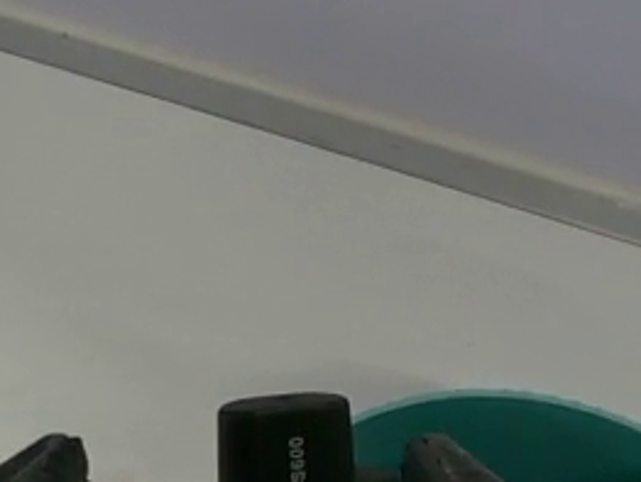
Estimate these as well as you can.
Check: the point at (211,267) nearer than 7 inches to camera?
nope

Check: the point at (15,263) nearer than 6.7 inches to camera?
nope

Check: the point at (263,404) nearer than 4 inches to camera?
nope

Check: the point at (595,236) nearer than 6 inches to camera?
nope

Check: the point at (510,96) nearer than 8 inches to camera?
nope

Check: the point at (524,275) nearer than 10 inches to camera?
nope

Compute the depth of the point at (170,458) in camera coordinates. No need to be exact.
12 inches

